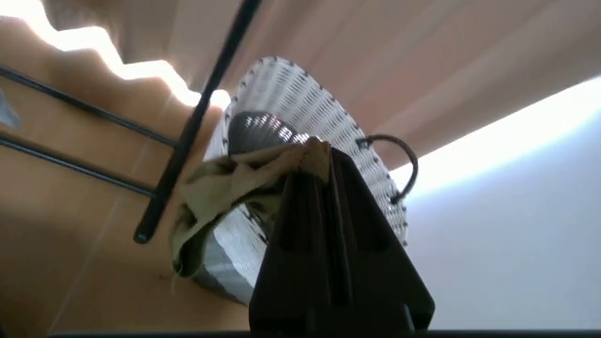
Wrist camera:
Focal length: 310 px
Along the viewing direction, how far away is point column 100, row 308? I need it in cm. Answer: 64 cm.
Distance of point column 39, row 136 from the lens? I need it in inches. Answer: 27 in.
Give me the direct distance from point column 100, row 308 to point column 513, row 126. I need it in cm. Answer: 109 cm.
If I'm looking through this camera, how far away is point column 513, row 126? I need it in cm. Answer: 80 cm.
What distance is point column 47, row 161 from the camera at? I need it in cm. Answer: 68 cm.
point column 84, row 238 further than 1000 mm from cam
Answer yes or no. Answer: No.
